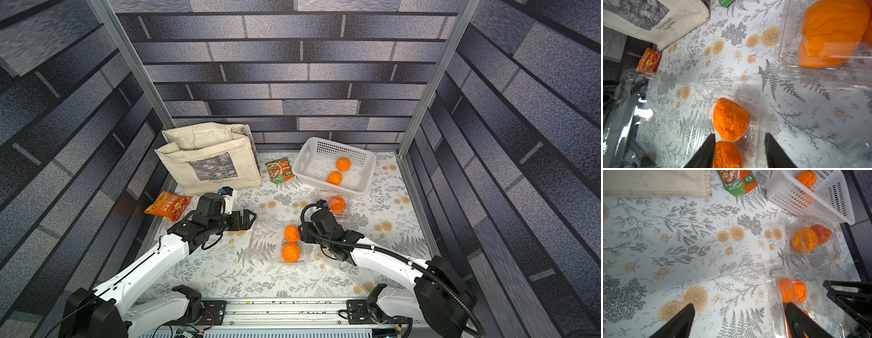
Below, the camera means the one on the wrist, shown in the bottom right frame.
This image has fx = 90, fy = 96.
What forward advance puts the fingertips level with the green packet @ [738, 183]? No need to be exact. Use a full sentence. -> Counting only the direction the gripper points, the green packet @ [738, 183] is ahead of the jaw tips by 0.28 m.
